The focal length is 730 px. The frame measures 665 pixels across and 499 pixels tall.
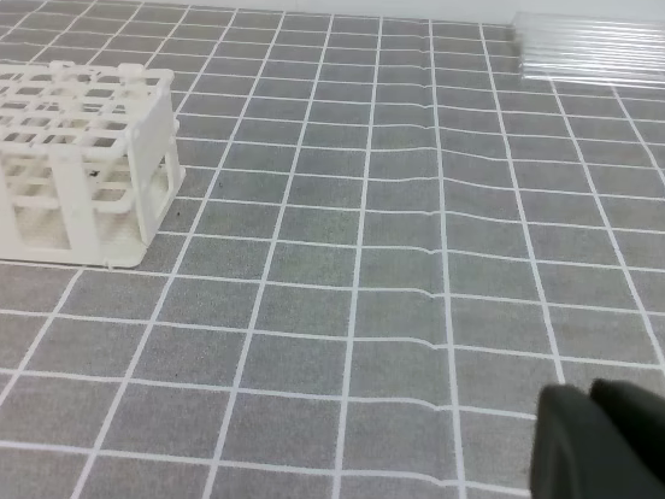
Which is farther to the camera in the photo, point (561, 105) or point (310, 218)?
point (561, 105)

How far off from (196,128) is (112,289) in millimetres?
185

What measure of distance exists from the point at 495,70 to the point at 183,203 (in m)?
0.322

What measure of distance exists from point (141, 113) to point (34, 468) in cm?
18.2

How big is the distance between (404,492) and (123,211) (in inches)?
7.51

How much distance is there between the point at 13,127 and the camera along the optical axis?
1.177 ft

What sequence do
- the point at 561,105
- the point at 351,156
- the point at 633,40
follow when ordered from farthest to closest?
the point at 633,40
the point at 561,105
the point at 351,156

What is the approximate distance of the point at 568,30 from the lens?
70.8cm

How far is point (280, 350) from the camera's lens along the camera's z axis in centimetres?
33.2

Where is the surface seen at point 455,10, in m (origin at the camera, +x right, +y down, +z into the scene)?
(0.120, -0.232, 0.735)

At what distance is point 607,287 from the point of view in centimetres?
38.2

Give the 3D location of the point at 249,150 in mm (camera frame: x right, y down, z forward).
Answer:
(-55, -66, 492)

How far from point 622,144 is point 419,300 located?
24.0 centimetres

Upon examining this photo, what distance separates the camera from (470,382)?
32.0 cm

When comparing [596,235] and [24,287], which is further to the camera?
[596,235]

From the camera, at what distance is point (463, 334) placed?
34.6cm

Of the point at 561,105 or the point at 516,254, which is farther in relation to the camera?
the point at 561,105

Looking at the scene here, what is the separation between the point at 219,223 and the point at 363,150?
0.129m

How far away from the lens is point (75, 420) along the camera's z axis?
0.292 metres

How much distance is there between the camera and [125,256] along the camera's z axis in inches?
14.89

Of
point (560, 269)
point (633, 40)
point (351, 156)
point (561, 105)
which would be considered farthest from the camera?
point (633, 40)

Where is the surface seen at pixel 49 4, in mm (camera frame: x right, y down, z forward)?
(-279, -241, 732)

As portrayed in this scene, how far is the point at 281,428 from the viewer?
0.293 metres
